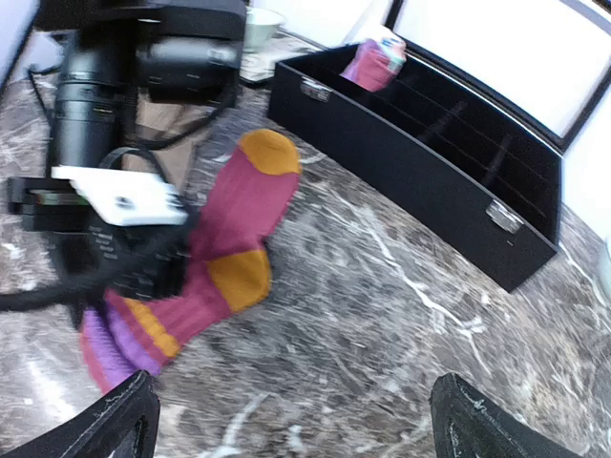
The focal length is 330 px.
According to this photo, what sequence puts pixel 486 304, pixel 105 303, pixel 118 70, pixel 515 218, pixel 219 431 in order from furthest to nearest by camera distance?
1. pixel 486 304
2. pixel 515 218
3. pixel 105 303
4. pixel 219 431
5. pixel 118 70

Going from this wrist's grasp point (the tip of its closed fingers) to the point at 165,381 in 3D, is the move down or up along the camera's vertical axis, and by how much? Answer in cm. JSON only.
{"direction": "down", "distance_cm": 4.7}

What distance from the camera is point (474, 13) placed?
37.5 centimetres

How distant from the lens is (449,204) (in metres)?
0.287

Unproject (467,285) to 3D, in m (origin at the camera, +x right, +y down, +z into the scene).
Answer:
(0.164, 0.054, 0.283)

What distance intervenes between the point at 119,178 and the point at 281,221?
16.6cm

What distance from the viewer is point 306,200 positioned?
31.1 centimetres

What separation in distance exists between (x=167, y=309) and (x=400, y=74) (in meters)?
0.467

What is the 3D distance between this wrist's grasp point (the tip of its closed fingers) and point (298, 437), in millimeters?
119

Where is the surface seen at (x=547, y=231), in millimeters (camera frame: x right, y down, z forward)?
(251, 2, 262)

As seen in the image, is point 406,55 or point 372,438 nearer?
point 372,438

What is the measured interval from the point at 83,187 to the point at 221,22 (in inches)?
4.40

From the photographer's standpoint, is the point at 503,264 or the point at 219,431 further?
the point at 503,264

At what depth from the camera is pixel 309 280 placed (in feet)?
0.844

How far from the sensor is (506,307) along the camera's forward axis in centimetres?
27.4

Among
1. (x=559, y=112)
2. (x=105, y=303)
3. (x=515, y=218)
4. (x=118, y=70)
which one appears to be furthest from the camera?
(x=559, y=112)

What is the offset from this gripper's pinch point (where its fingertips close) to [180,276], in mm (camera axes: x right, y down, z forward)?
(-48, -33, 35)

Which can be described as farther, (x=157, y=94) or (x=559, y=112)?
(x=559, y=112)

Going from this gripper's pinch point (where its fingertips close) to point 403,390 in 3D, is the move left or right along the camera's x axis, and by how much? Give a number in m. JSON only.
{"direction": "right", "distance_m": 0.078}

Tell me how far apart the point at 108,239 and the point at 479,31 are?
0.543 meters

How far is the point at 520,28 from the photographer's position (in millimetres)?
340

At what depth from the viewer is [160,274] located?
0.120 metres

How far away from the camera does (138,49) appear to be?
0.160 meters

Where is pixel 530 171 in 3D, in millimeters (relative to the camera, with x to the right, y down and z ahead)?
(308, -77, 351)

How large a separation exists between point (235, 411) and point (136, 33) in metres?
0.242

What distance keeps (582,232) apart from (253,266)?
52.6 cm

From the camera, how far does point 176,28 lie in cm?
14.7
